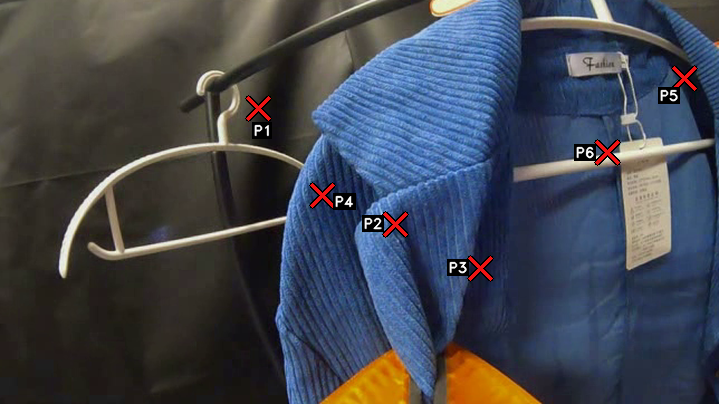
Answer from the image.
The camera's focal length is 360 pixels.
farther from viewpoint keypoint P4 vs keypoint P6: keypoint P6
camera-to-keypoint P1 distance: 23.0 inches
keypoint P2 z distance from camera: 4.2 inches
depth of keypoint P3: 5.0 inches
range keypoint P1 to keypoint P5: 23.3 inches
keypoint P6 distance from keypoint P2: 5.5 inches
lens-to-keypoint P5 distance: 5.9 inches
